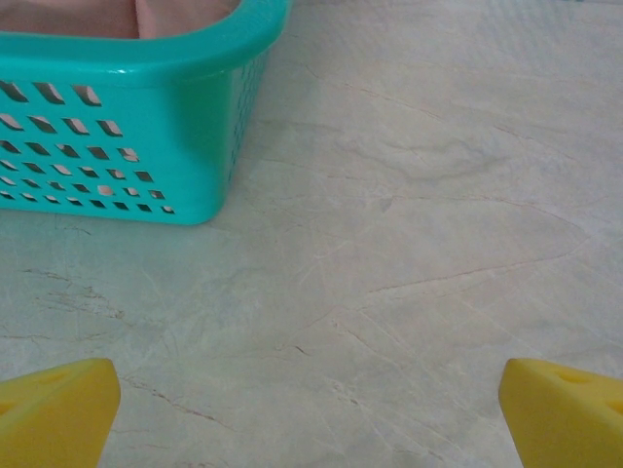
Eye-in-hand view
distance from camera to the surface at 128,380?
(1) 7.5 centimetres
(2) 14.2 centimetres
(3) 50.9 centimetres
(4) 26.9 centimetres
2
distance from camera to the surface at 500,226?
(1) 19.1 centimetres
(2) 1.9 centimetres
(3) 8.9 centimetres
(4) 4.1 centimetres
1
distance from camera to the basket wall @ 117,136?
(1) 45.5 centimetres
(2) 89.8 centimetres
(3) 11.7 centimetres
(4) 23.1 centimetres
3
distance from camera to the surface at 218,435?
(1) 27.9 centimetres
(2) 59.1 centimetres
(3) 13.2 centimetres
3
distance from camera to the surface at 227,111?
(1) 8.5 centimetres
(2) 12.5 centimetres
2
distance from camera to the surface at 67,321?
(1) 15.5 centimetres
(2) 7.3 centimetres
1
